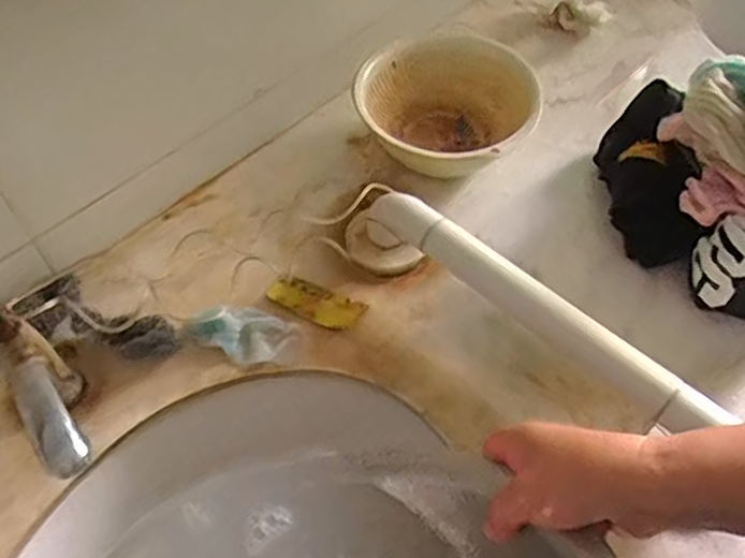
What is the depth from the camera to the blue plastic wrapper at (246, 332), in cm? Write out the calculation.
Edges: (194, 316), (279, 354)
Real size across the line of sight ≈ 7.9 cm
Size in pixels = √((279 − 194)² + (354 − 316)²) = 93 px
Focal length ≈ 700 px
Depth = focal length × real size ÷ size in pixels = 700 × 7.9 ÷ 93 = 59.5 cm
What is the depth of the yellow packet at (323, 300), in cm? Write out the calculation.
Edges: (270, 285), (357, 320)
Real size across the line of sight ≈ 8.3 cm
Size in pixels = √((357 − 270)² + (320 − 285)²) = 94 px
Depth = focal length × real size ÷ size in pixels = 700 × 8.3 ÷ 94 = 61.8 cm
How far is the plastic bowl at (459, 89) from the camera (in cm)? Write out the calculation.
Edges: (352, 103), (542, 103)
Real size across the line of sight ≈ 18.9 cm
Size in pixels = 542 − 352 = 190 px
Depth = focal length × real size ÷ size in pixels = 700 × 18.9 ÷ 190 = 69.6 cm
